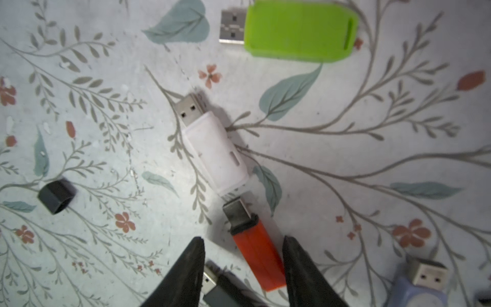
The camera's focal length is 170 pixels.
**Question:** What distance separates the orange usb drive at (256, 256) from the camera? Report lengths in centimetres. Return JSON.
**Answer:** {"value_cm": 9}

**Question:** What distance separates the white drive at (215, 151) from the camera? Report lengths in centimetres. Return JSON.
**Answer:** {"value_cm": 8}

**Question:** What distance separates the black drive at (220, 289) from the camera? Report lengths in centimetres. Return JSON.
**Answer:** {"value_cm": 10}

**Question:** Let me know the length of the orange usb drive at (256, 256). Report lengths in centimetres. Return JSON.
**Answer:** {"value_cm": 5}

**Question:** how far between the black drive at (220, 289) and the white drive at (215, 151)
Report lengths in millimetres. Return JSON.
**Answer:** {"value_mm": 80}

